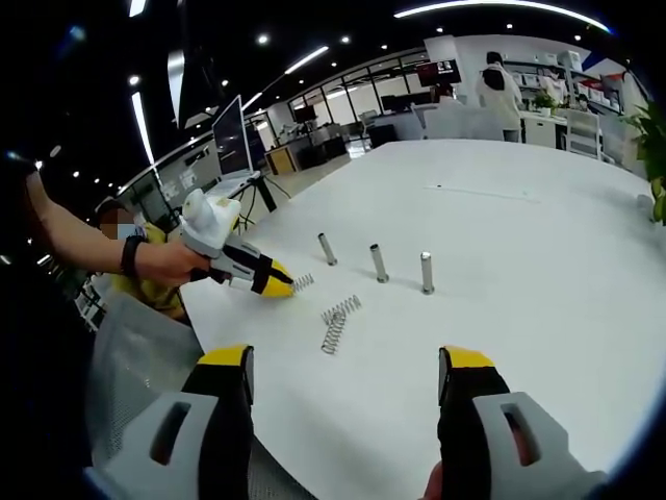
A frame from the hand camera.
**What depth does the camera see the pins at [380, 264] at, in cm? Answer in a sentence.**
The pins at [380, 264] is at a depth of 28.6 cm.

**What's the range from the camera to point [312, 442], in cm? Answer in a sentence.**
Relative to the camera, point [312, 442] sits at a depth of 15.5 cm.

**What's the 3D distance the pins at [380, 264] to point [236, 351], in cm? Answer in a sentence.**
A string stretched from the pins at [380, 264] to point [236, 351] would measure 22.9 cm.

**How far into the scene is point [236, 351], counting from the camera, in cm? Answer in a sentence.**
From where the picture was taken, point [236, 351] is about 8.0 cm away.

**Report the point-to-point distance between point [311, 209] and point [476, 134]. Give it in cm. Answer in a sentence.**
Point [476, 134] lies at a distance from point [311, 209] of about 98.5 cm.

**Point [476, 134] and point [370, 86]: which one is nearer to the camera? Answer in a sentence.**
From the camera's viewpoint, the closer of point [476, 134] and point [370, 86] is point [476, 134].

